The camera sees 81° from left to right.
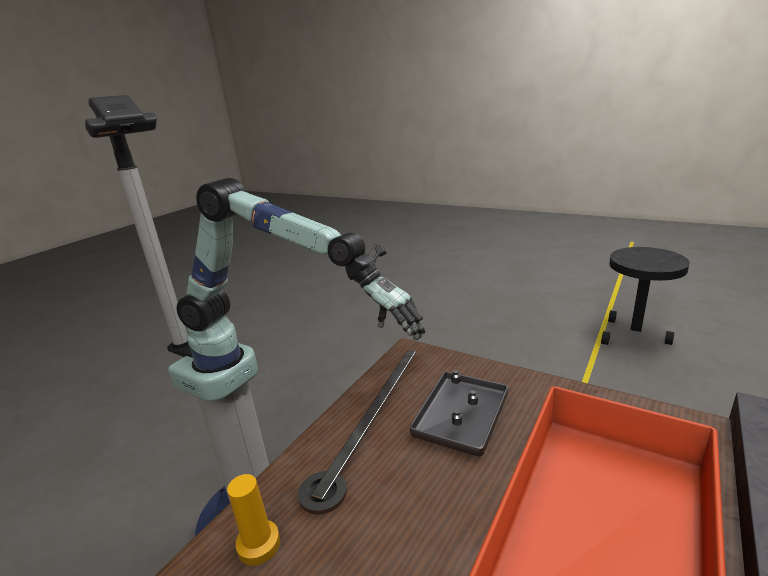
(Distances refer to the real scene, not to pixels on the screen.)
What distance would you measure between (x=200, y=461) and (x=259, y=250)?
121.43 inches

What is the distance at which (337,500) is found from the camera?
2.685 ft

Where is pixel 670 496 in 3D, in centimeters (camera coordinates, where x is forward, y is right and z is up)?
(77.5, 49.3, -35.8)

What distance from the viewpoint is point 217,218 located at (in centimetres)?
117.2

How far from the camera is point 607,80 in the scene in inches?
179.16

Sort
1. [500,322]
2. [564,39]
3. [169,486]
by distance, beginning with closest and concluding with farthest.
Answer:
[169,486], [500,322], [564,39]

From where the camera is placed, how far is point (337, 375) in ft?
8.84

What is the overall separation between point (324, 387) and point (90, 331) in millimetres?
2127

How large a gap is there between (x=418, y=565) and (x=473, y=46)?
17.989 ft

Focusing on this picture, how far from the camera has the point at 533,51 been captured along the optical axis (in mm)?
4794

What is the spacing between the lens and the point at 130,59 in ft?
19.91

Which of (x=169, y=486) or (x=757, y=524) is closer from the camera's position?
(x=757, y=524)

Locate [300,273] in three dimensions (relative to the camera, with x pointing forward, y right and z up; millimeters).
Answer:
(4225, -782, 136)

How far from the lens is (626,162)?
4747 mm

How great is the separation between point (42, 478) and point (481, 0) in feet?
18.14

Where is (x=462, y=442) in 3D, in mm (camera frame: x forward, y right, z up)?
(932, 162, -319)

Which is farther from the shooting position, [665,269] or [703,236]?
[703,236]

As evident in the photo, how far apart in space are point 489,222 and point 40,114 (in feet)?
17.79

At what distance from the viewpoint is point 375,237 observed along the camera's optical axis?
5024 millimetres

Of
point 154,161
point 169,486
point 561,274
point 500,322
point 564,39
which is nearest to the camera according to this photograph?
point 169,486

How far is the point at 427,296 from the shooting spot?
357.0cm

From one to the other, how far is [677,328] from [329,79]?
208.20 inches

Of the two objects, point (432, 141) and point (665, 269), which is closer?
point (665, 269)
